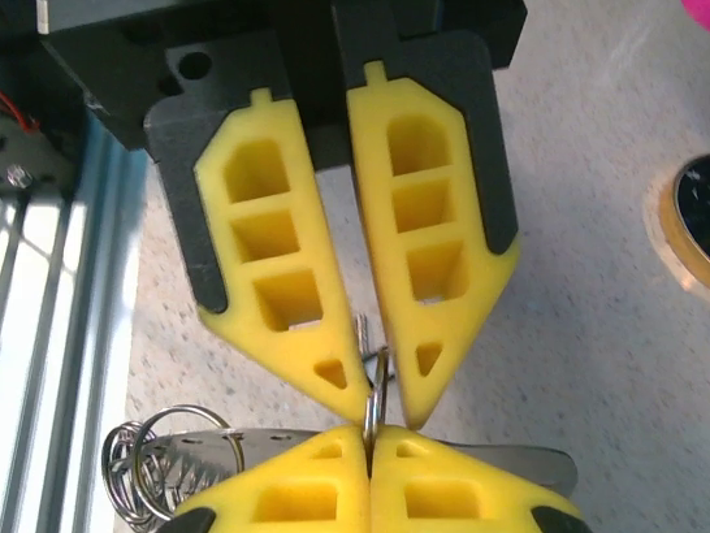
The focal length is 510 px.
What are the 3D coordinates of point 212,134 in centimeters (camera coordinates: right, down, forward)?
(-2.5, -2.3, 8.9)

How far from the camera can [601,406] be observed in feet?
1.120

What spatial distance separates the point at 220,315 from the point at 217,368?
0.250 metres

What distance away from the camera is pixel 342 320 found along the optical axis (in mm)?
89

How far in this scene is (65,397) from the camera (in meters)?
0.308

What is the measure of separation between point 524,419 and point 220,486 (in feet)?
0.982

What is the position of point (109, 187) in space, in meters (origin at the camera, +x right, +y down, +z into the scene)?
(-0.187, -0.060, 0.390)

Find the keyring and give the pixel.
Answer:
(371, 401)

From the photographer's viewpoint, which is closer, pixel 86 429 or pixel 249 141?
pixel 249 141

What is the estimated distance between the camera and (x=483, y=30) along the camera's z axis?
4.61 inches

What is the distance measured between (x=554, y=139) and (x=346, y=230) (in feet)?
0.742

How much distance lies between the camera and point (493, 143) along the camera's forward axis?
0.088 meters

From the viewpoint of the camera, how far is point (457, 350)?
0.090m

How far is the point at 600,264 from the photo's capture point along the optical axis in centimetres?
40.1

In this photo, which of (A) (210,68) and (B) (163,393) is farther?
(B) (163,393)

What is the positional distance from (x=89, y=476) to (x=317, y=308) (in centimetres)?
26.2

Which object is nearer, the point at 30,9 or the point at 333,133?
the point at 333,133

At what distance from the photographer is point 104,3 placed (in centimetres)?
8.9
